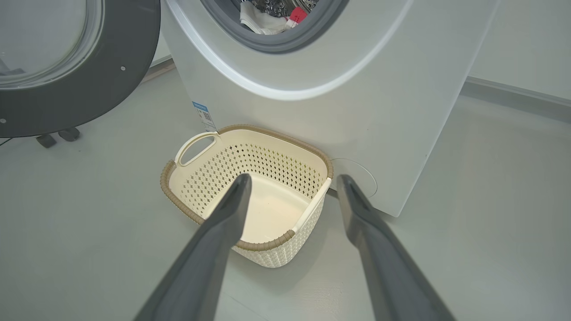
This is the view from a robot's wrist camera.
Q1. Am I right that the surface at (65, 150) is closer to the camera than the surface at (378, 190), or not? Write 1 for yes and 0 for no.
A1. 0

Q2. The clothes @ (268, 20) to the surface at (408, 59), how far, in millimetres?
A2. 278 millimetres

Q3. Is the surface at (351, 37) or is the surface at (260, 275) the farther one from the camera?
A3. the surface at (260, 275)

